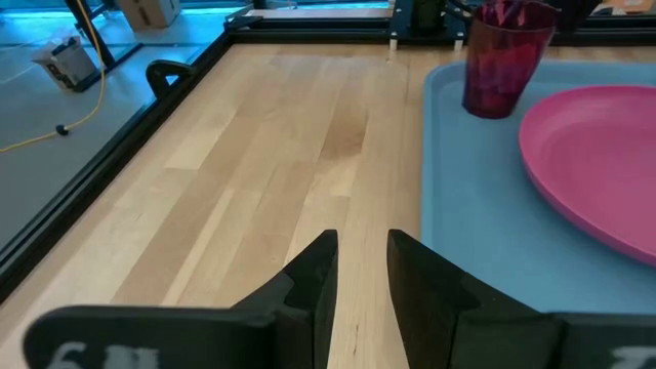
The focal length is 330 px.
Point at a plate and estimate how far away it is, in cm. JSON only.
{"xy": [588, 127], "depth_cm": 38.1}
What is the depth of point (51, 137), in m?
2.13
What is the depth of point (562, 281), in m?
0.27
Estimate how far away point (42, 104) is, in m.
2.44
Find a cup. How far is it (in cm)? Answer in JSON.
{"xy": [523, 15], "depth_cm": 37.2}
